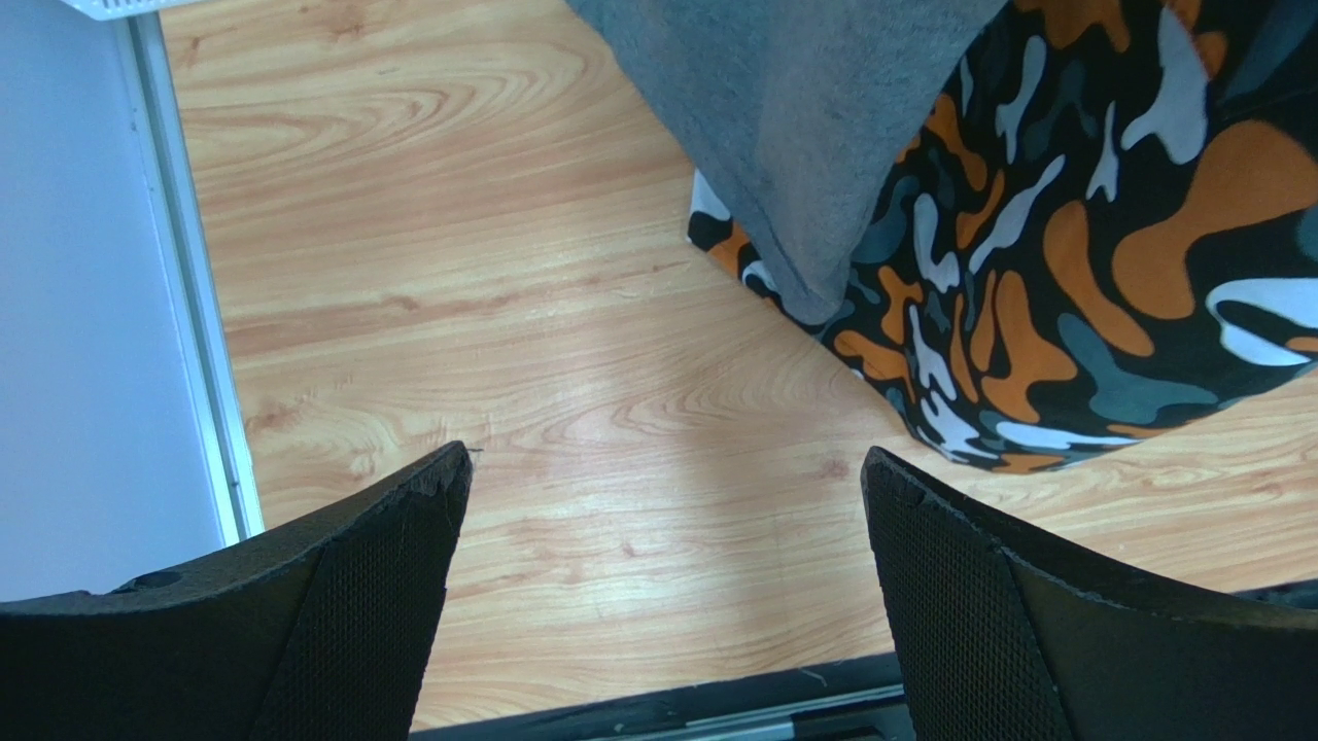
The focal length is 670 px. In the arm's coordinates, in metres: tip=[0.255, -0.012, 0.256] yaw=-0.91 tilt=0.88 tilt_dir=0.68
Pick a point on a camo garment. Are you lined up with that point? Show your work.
Camo garment: at (1082, 294)
Spot straight below the gripper: (678, 409)
Offset right in the image: about 0.118 m
Offset up in the image: about 0.043 m
Image right, in the arm's axes = (cos(yaw), sin(yaw)) = (cos(-0.91), sin(-0.91)) = (0.614, -0.790)
Image up, in the arm's axes = (-sin(yaw), cos(yaw)) = (0.790, 0.614)
Move = offset right * image right + offset up * image up = 0.118 * (0.614, -0.790) + 0.043 * (0.790, 0.614) = (0.106, -0.067) m
New position = tip + move = (0.255, -0.012) + (0.106, -0.067) = (0.361, -0.079) m
Length of the move = sqrt(0.106^2 + (-0.067)^2) = 0.125 m
Lined up (within 0.02 m)? 0.125 >= 0.02, so no
